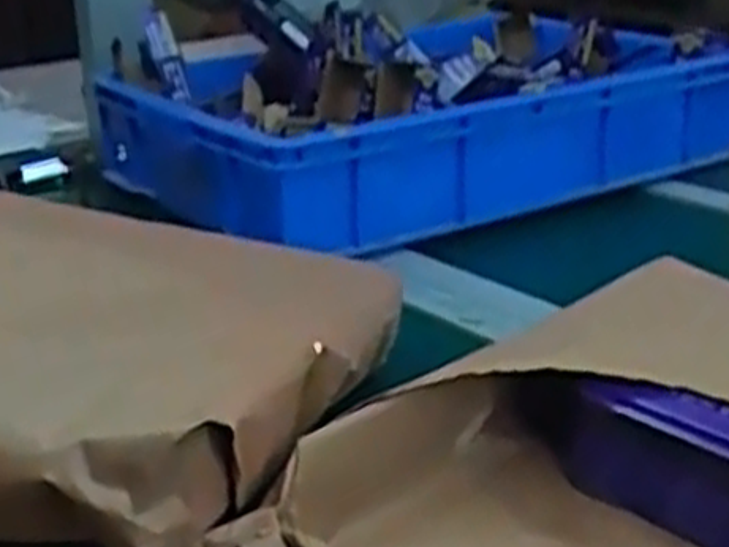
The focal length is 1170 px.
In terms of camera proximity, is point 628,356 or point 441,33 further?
point 441,33

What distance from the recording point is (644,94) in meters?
1.14

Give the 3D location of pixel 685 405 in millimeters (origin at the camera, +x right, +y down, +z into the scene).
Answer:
(160, 66, 589)

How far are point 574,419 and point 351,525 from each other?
5.07 inches

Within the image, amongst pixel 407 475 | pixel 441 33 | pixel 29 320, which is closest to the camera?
pixel 29 320

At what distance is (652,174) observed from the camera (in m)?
1.16

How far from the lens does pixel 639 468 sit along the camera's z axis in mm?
599

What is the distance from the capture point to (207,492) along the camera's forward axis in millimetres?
488

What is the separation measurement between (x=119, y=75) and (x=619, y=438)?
81.5 cm

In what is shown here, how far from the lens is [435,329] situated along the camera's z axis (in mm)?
910

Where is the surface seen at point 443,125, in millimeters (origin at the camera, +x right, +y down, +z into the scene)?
(69, -129, 1021)

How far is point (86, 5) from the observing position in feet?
3.50

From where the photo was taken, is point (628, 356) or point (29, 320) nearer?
point (29, 320)

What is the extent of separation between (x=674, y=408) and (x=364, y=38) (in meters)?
0.79

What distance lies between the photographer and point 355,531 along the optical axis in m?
0.58

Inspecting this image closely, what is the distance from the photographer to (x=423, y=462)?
1.990 ft

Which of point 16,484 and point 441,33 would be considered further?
point 441,33

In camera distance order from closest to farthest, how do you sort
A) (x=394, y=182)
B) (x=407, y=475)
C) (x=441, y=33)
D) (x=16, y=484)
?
(x=16, y=484)
(x=407, y=475)
(x=394, y=182)
(x=441, y=33)

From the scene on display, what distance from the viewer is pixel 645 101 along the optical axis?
3.738 ft

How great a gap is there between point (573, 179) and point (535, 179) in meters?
0.04

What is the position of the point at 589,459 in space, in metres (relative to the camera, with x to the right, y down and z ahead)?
(0.116, 0.096, 0.611)

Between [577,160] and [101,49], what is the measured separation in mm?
481

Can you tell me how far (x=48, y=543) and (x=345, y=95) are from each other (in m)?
0.66
